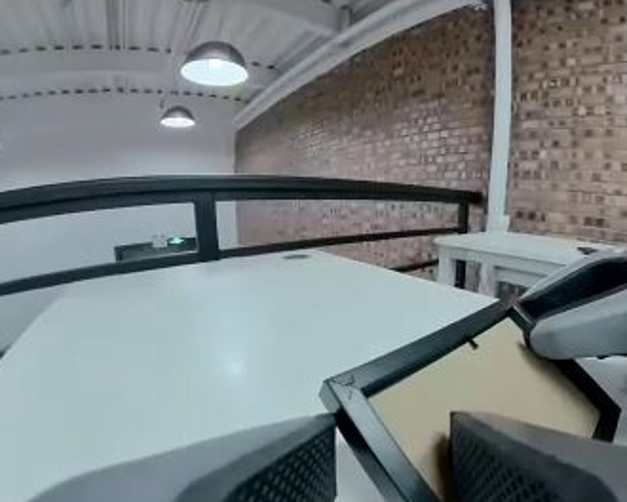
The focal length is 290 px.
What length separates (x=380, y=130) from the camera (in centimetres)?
249.9

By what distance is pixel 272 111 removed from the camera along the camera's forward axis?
4471 mm

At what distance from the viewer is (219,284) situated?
547 mm

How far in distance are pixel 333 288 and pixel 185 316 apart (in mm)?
226

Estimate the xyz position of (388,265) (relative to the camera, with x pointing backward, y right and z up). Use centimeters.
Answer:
(-255.7, 67.7, -12.6)

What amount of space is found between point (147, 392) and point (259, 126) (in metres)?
5.317

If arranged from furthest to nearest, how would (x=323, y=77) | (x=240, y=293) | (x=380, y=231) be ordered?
(x=323, y=77), (x=380, y=231), (x=240, y=293)

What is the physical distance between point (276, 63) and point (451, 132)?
3.549 metres

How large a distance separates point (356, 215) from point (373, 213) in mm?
247

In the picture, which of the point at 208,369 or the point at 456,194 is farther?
the point at 456,194

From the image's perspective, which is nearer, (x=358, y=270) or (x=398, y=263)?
(x=358, y=270)

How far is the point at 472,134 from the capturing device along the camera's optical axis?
1725 millimetres

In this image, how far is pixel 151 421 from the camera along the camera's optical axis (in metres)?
0.185

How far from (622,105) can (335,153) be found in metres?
2.622

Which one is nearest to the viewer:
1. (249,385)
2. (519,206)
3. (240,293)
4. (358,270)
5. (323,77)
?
(249,385)

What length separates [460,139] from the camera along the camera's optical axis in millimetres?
1808

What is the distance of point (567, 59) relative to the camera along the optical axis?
1.081 m

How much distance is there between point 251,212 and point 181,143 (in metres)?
1.994

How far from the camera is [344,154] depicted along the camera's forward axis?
2.976 metres

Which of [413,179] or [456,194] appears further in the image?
[413,179]

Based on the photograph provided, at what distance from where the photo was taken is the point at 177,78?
4395 mm

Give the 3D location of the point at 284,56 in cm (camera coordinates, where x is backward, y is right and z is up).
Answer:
(-400.3, -56.7, 287.6)

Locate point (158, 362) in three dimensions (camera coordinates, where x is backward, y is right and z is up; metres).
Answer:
(-0.270, -0.156, -0.104)
